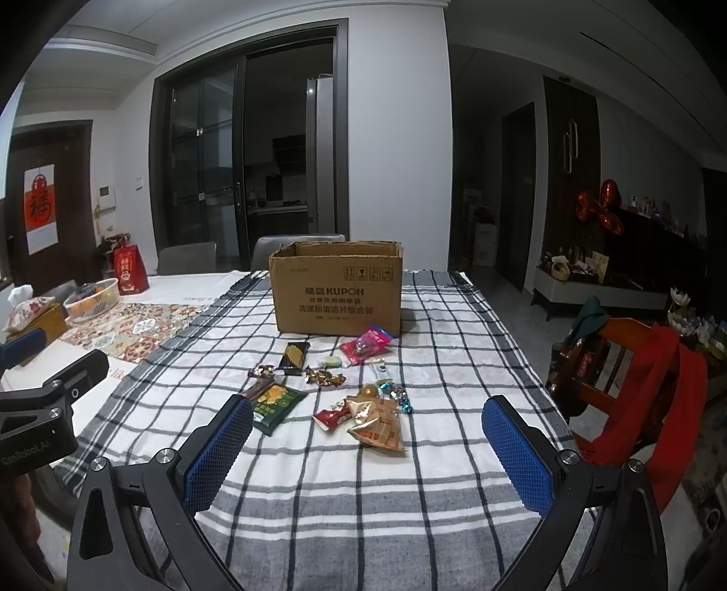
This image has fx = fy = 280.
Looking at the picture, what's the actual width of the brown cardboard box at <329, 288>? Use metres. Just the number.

0.229

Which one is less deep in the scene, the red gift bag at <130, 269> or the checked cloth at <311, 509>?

checked cloth

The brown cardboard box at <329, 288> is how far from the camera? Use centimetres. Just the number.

47.9

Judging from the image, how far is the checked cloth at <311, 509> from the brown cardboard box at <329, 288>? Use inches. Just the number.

13.8

